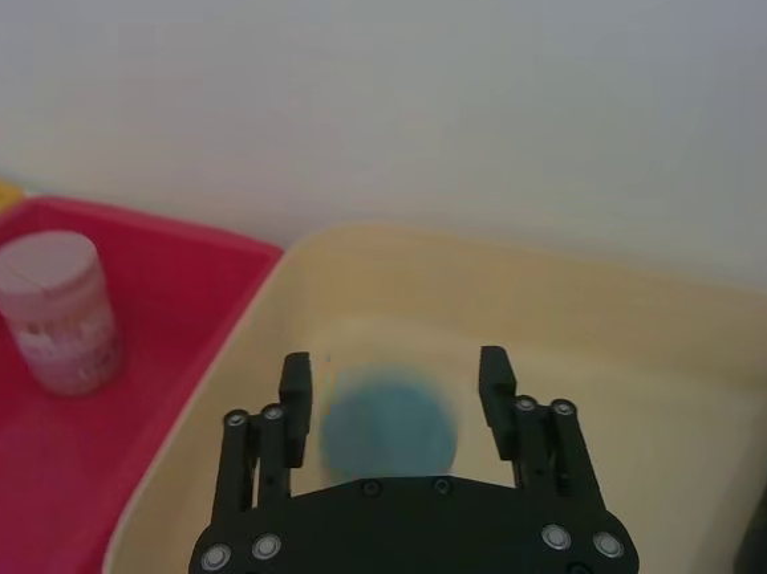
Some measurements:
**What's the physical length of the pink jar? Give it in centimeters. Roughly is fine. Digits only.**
9

